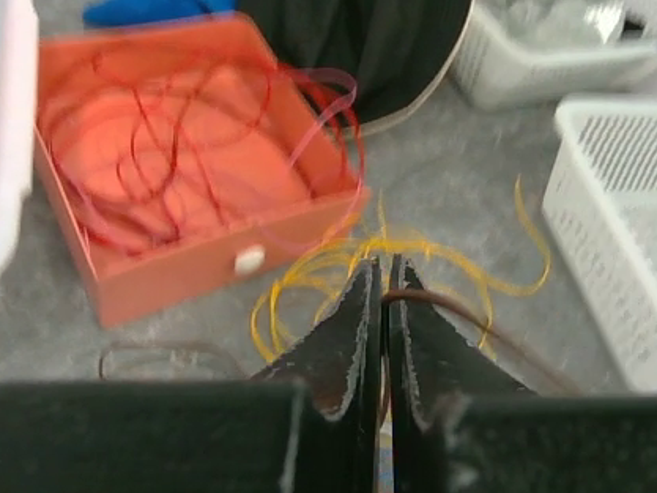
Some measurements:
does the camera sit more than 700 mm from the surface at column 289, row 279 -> Nope
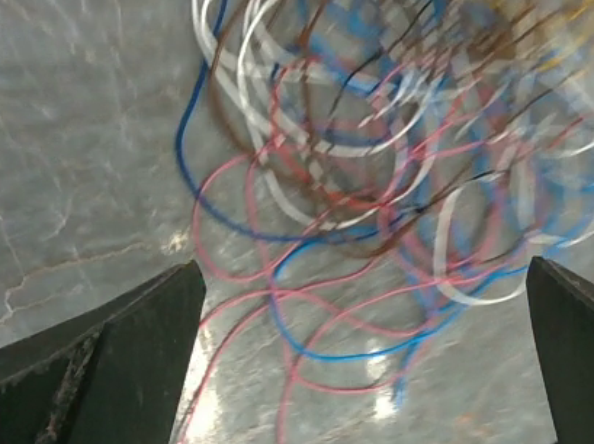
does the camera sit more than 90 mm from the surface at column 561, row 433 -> Yep
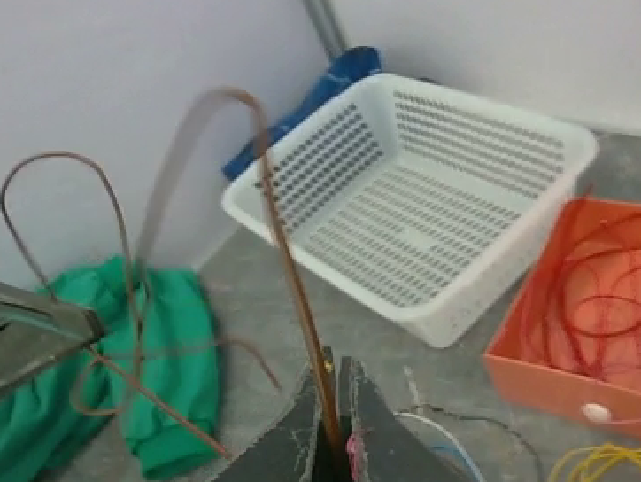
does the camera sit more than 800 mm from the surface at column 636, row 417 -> Nope
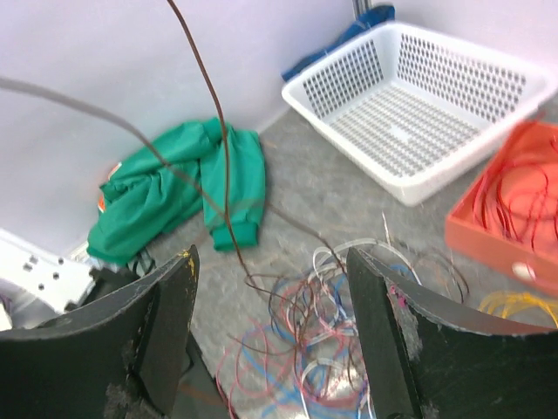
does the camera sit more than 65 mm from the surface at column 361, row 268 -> Yep
